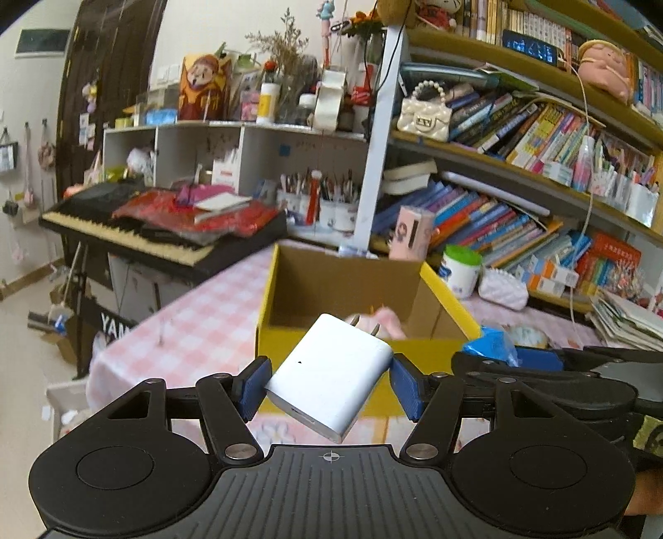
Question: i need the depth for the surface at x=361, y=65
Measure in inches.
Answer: approx. 28.2 in

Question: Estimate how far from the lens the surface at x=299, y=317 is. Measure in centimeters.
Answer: approx. 50.0 cm

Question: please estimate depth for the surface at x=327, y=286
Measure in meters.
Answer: approx. 0.490 m

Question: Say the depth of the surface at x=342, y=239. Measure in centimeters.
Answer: approx. 90.8 cm

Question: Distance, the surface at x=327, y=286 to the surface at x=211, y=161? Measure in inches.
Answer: approx. 37.9 in

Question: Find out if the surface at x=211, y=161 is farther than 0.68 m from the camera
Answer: yes

